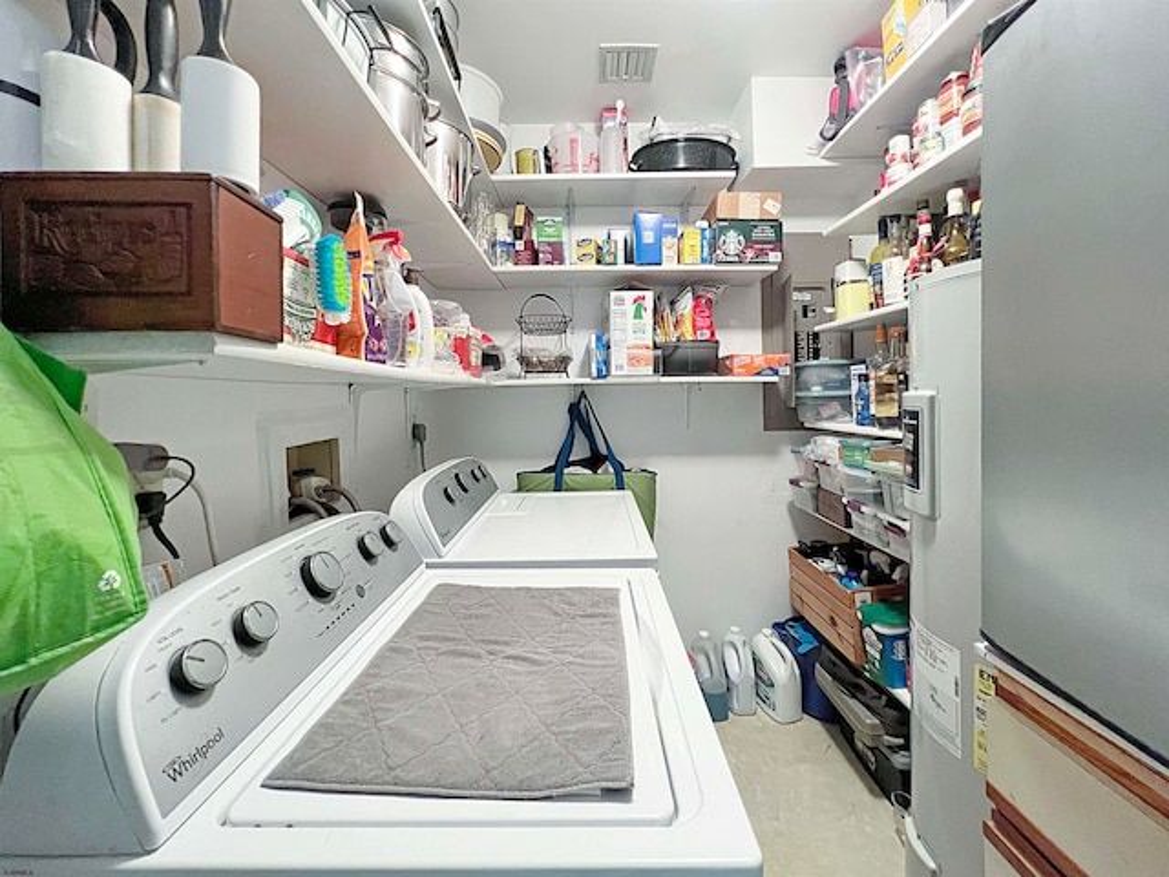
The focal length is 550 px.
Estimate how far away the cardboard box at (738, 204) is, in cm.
211.3
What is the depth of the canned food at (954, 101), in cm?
145.9
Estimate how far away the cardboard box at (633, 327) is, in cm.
209.2
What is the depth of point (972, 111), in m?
1.384
